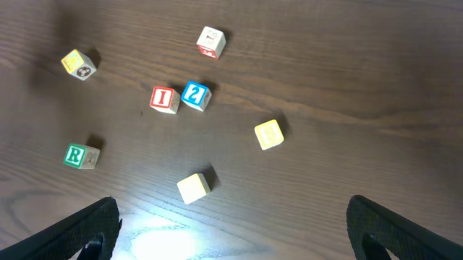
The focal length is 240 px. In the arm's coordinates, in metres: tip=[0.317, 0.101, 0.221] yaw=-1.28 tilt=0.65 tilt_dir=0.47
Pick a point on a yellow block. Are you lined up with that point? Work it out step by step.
Yellow block: at (73, 61)
Where the gripper would land if lowered straight down: (253, 190)
Gap right in the image ≈ -0.269 m
Gap up in the image ≈ 0.191 m
Image right, in the arm's axes = (cos(yaw), sin(yaw)) = (cos(-1.28), sin(-1.28)) = (0.287, -0.958)
Image up, in the arm's axes = (-sin(yaw), cos(yaw)) = (0.958, 0.287)
Move = gap right × image right + gap up × image up = -0.269 × (0.287, -0.958) + 0.191 × (0.958, 0.287) = (0.106, 0.313) m
New position = tip + move = (0.317, 0.101) + (0.106, 0.313) = (0.423, 0.414) m
Length of the move = √(0.106² + 0.313²) = 0.330 m
Lined up (within 0.02 m)? 0.330 ≥ 0.02, so no
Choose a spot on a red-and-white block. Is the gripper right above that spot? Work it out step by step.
Red-and-white block: at (164, 103)
Where the gripper would land if lowered straight down: (253, 190)
Gap right in the image ≈ -0.118 m
Gap up in the image ≈ 0.117 m
Image right, in the arm's axes = (cos(yaw), sin(yaw)) = (cos(-1.28), sin(-1.28)) = (0.287, -0.958)
Image up, in the arm's axes = (-sin(yaw), cos(yaw)) = (0.958, 0.287)
Move = gap right × image right + gap up × image up = -0.118 × (0.287, -0.958) + 0.117 × (0.958, 0.287) = (0.078, 0.147) m
New position = tip + move = (0.317, 0.101) + (0.078, 0.147) = (0.395, 0.248) m
Length of the move = √(0.078² + 0.147²) = 0.166 m
Lined up (within 0.02 m)? 0.166 ≥ 0.02, so no
